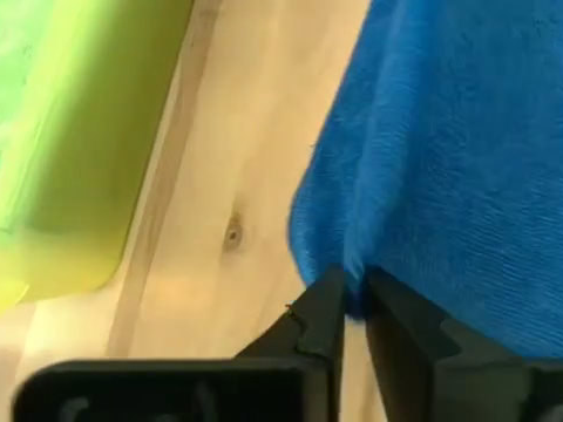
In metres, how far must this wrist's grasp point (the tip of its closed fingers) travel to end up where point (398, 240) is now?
0.032

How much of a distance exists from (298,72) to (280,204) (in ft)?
0.200

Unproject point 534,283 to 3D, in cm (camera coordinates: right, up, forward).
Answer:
(8.1, -2.3, 11.3)

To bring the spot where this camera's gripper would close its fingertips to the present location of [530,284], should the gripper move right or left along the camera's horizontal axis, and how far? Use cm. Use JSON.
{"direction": "right", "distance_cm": 5.9}

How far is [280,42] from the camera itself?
0.176 meters

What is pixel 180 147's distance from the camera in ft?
0.595

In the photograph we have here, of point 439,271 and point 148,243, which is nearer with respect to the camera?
point 439,271

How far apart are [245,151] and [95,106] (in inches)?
2.37

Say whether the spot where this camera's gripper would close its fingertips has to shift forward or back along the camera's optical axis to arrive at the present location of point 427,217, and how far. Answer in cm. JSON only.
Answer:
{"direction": "forward", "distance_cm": 2.2}

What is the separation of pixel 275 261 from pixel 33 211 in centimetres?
8.7

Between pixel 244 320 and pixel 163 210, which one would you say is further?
pixel 163 210

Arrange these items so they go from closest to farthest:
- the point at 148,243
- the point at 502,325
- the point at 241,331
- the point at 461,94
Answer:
the point at 502,325, the point at 461,94, the point at 241,331, the point at 148,243

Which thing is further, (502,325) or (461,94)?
(461,94)

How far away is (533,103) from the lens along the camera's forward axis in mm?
125

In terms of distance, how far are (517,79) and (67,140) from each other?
0.164m

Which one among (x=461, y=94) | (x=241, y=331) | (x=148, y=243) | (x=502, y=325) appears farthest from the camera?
(x=148, y=243)

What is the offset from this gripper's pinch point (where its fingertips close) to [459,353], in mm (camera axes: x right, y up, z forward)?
(7, -2, -52)

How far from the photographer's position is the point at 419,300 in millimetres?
77

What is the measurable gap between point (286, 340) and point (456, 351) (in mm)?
27

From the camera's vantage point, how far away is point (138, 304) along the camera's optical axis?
0.172 m

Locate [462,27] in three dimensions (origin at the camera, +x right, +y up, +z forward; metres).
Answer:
(0.069, 0.070, 0.137)

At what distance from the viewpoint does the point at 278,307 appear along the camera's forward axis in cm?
15.2

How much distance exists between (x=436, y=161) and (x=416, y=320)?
0.267 feet

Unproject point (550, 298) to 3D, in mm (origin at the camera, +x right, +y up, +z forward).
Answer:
(85, -28, 111)

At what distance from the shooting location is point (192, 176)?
0.579 feet

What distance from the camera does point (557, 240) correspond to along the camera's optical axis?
113 mm

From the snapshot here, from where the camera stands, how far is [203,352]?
0.520 ft
